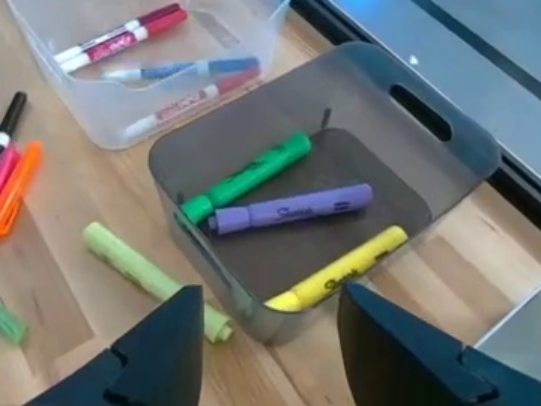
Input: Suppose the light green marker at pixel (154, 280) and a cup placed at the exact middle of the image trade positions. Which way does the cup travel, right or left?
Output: left
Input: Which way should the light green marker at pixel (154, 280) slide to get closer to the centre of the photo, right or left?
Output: right
